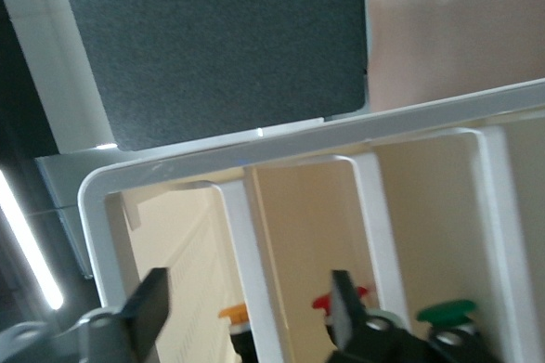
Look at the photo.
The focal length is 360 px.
Tool tip up/down in camera frame to the green-capped button = Down.
fingertips to the green-capped button along approach axis = 2.3 inches.
the green-capped button lateral offset from jaws = Right: 4.8 inches.
